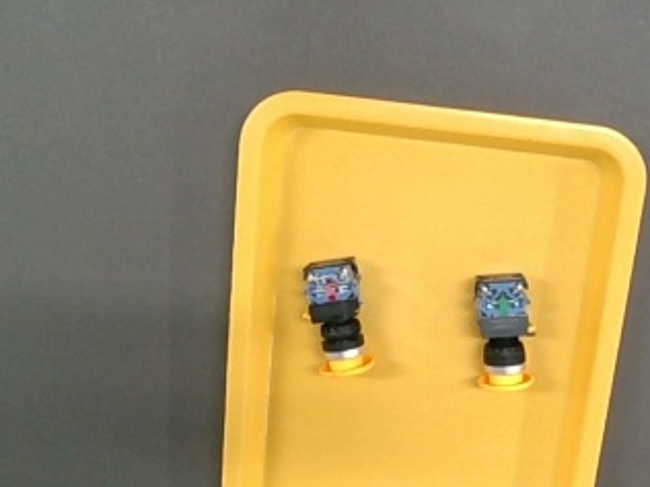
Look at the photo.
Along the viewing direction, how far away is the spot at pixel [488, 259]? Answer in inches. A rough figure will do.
21 inches
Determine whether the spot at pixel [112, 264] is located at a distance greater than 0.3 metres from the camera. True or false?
true
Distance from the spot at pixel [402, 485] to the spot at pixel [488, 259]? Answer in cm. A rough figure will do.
18 centimetres
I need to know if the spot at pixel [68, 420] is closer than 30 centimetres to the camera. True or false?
false
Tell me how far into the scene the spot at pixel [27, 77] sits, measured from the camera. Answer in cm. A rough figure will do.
57 centimetres
